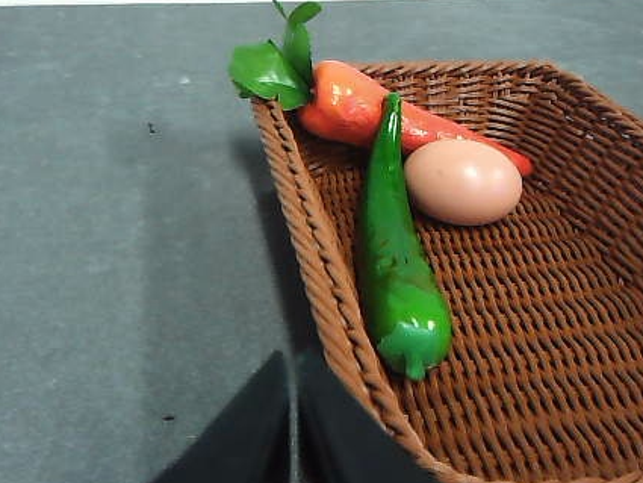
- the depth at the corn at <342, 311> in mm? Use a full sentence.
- I can't spot any corn.
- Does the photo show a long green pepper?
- yes
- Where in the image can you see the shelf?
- I can't see the shelf here.
